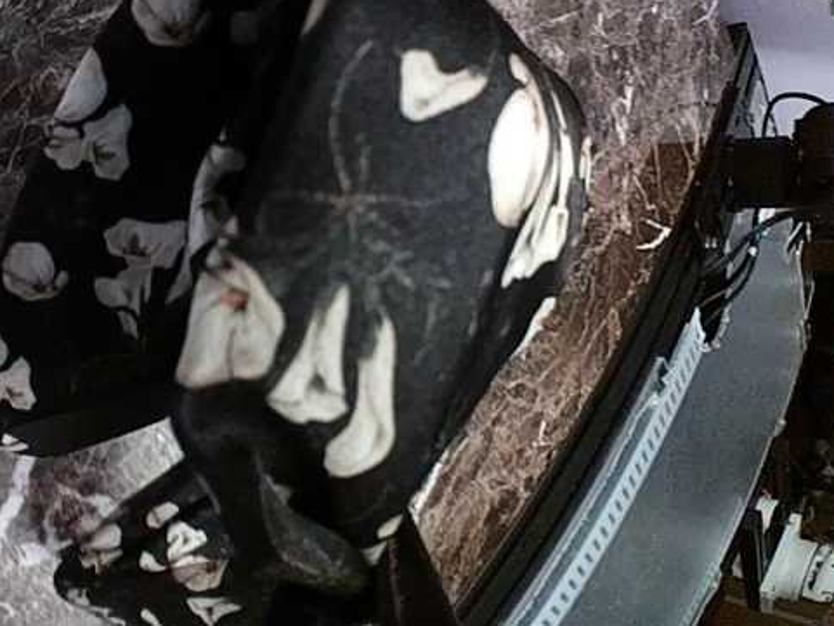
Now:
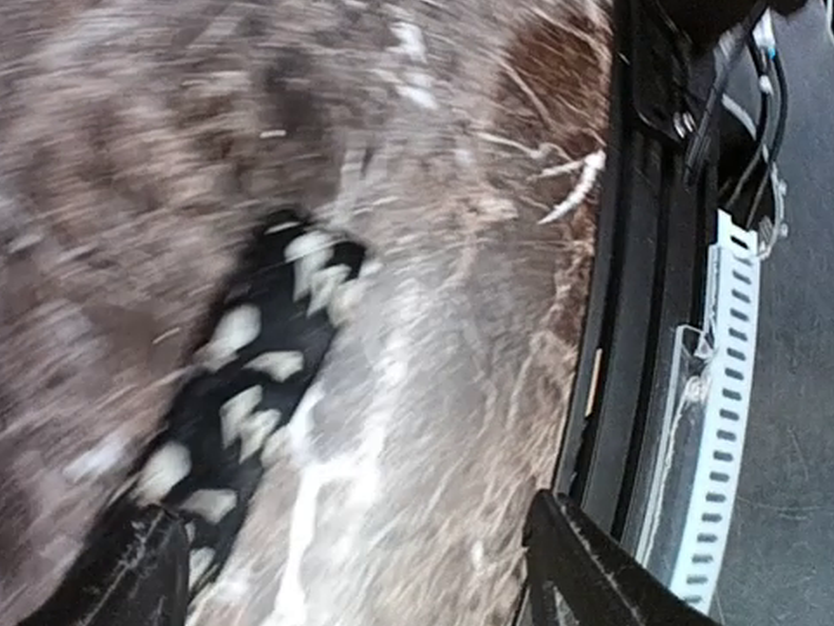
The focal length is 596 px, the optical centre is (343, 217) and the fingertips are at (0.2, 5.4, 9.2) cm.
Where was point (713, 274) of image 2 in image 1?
[682, 340]
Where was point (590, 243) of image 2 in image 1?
[648, 275]
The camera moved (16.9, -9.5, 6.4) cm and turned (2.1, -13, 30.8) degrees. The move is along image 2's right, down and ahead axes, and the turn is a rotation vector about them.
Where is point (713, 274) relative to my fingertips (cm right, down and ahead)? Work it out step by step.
In image 1: (682, 340)
Lens distortion: too large to triangulate
Depth by eye ≈ 27.4 cm
Right of the camera ≈ 19.7 cm
Down from the camera ≈ 3.0 cm
Offset = (right, down, depth) - fingertips = (19.7, 3.0, 27.4) - (0.2, 5.4, 9.2) = (19.5, -2.4, 18.2) cm
Would the fingertips close on that exact spot? no
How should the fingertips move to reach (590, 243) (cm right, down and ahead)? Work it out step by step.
In image 1: (648, 275)
Lens distortion: too large to triangulate
Depth by eye ≈ 25.5 cm
Right of the camera ≈ 11.2 cm
Down from the camera ≈ 1.2 cm
Offset = (right, down, depth) - fingertips = (11.2, 1.2, 25.5) - (0.2, 5.4, 9.2) = (11.0, -4.2, 16.3) cm
Would the fingertips close on that exact spot? no
